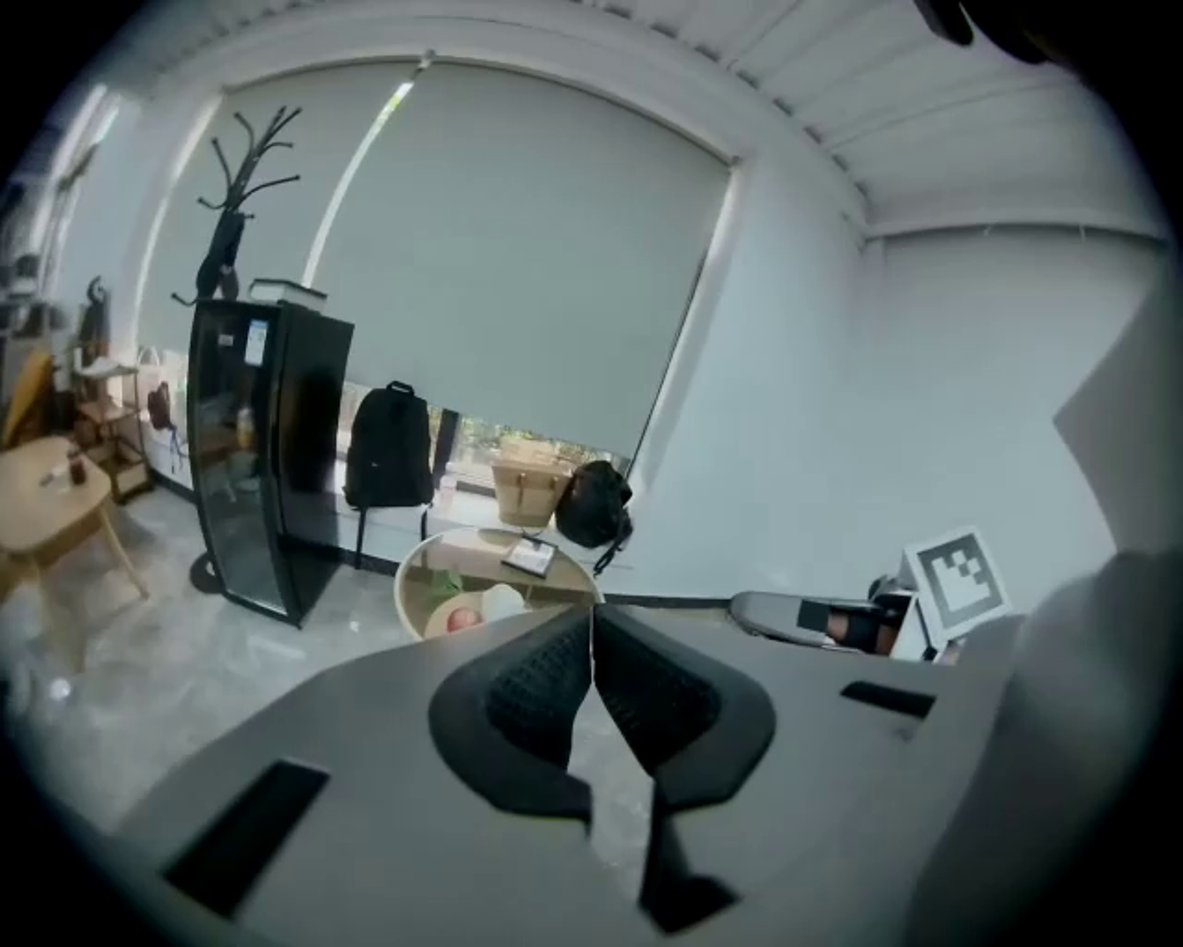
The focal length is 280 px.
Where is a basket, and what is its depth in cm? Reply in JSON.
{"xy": [527, 491], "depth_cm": 123.9}
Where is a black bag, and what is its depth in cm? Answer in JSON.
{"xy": [389, 468], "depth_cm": 101.1}
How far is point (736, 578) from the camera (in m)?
1.713
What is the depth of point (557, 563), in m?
1.015
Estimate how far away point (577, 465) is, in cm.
150.9
